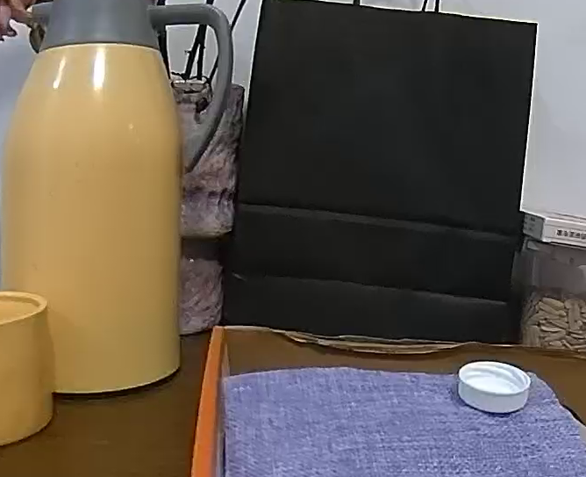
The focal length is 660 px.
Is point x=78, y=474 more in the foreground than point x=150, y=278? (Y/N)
Y
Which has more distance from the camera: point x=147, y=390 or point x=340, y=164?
Farther: point x=340, y=164
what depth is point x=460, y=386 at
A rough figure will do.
Close to 0.25 metres.
